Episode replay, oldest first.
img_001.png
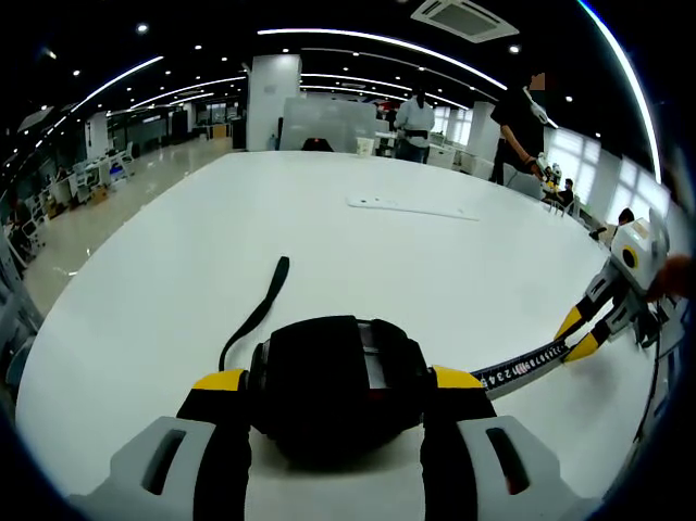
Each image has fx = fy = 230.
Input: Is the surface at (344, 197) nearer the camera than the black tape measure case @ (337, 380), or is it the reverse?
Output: black tape measure case @ (337, 380)
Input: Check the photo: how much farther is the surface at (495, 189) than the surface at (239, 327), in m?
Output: 0.698
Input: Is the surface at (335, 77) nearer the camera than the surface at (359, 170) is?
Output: No
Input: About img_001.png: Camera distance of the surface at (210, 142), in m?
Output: 3.944
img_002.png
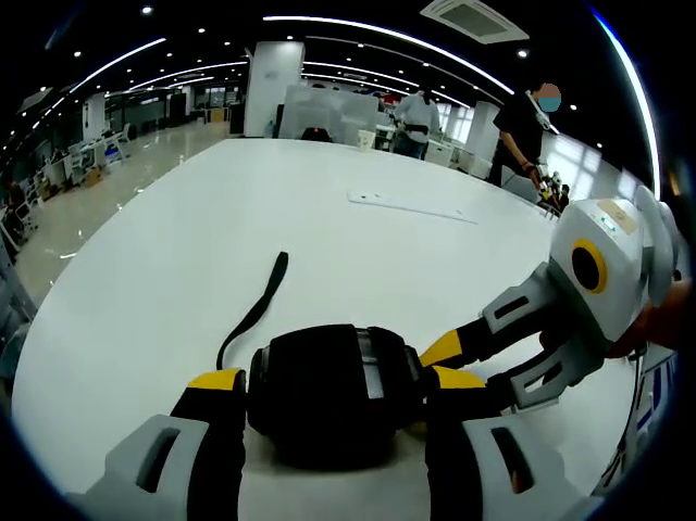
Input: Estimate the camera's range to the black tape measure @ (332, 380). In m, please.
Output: 0.074
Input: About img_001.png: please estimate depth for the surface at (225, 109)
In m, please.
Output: 3.795
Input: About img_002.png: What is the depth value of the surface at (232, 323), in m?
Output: 0.181
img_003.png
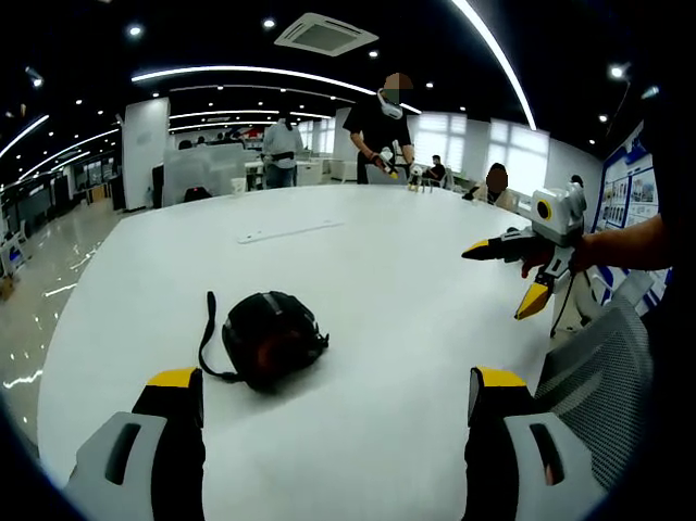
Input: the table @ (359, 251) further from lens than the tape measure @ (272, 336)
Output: Yes
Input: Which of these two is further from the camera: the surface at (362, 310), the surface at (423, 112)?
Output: surface at (423, 112)
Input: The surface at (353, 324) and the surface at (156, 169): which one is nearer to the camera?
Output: surface at (353, 324)
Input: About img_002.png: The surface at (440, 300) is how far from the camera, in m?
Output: 0.247
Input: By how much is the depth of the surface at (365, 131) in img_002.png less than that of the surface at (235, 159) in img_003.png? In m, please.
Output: 0.264
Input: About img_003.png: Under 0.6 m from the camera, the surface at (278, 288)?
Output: Yes
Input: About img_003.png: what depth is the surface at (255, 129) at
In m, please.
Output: 5.198
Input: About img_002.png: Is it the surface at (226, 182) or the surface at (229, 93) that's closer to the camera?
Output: surface at (226, 182)
